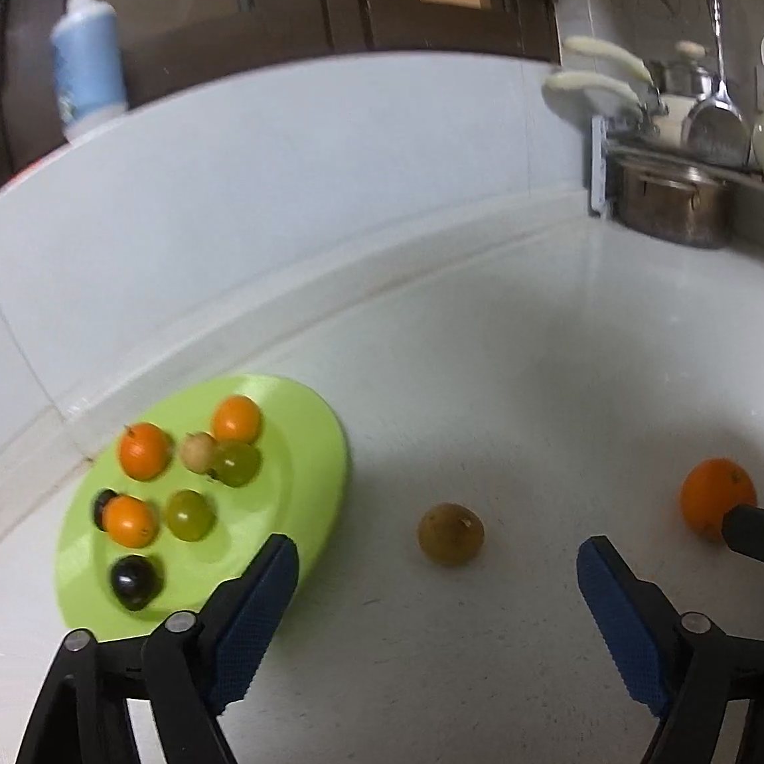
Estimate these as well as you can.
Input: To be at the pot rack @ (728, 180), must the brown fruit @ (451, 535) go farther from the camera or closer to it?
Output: farther
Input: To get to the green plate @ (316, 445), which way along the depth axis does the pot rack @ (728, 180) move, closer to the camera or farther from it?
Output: closer
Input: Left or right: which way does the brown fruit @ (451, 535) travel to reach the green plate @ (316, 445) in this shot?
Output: left
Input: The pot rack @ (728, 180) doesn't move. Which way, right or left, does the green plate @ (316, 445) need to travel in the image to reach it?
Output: right
